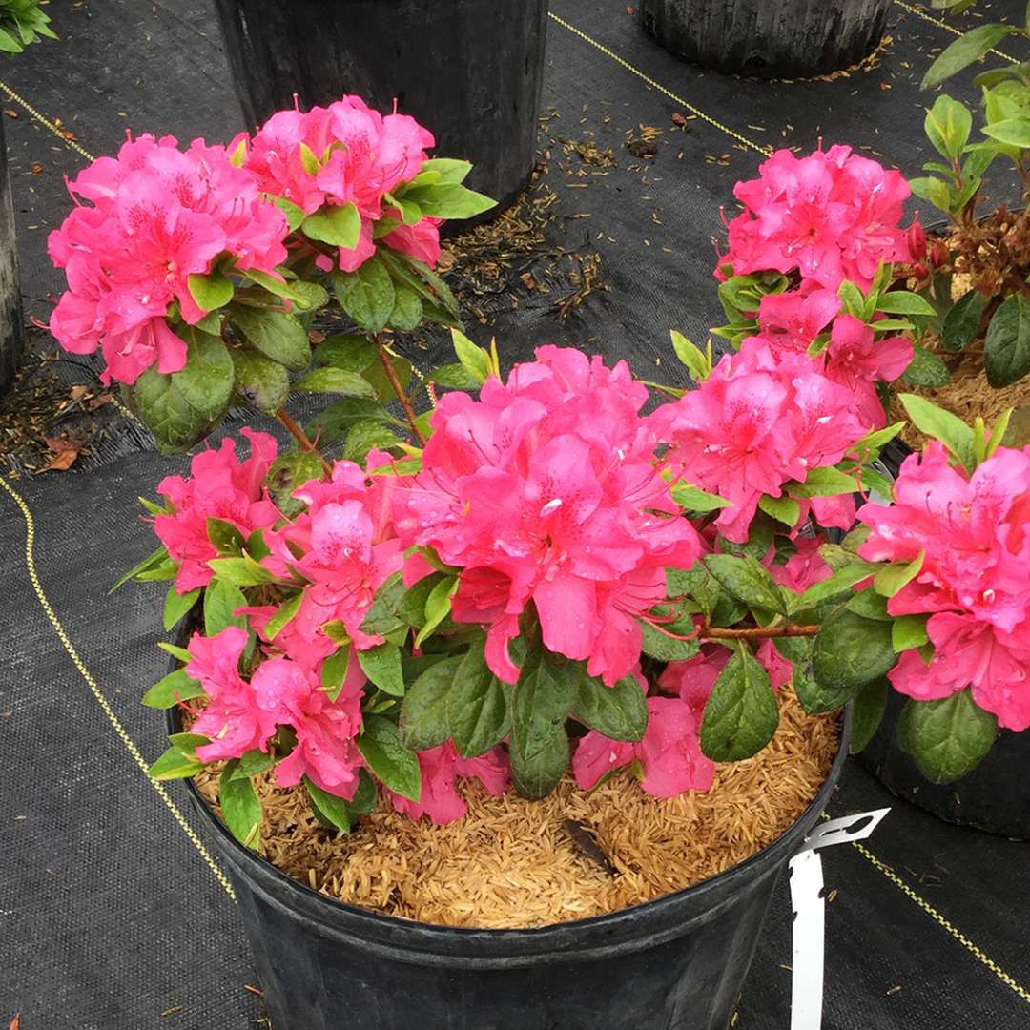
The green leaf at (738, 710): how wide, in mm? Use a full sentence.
The true width of the green leaf at (738, 710) is 29 mm.

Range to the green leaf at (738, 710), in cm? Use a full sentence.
The camera is separated from the green leaf at (738, 710) by 75.6 cm.

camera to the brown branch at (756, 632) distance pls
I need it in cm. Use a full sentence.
From the viewpoint of this photo, the brown branch at (756, 632) is 76.1 cm away.

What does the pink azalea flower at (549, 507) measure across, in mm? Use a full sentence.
Width-wise, the pink azalea flower at (549, 507) comes in at 111 mm.

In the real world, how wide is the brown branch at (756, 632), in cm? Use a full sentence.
Measured across, the brown branch at (756, 632) comes to 0.5 cm.

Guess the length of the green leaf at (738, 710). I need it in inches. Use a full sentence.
Measured end to end, the green leaf at (738, 710) is approximately 1.8 in.

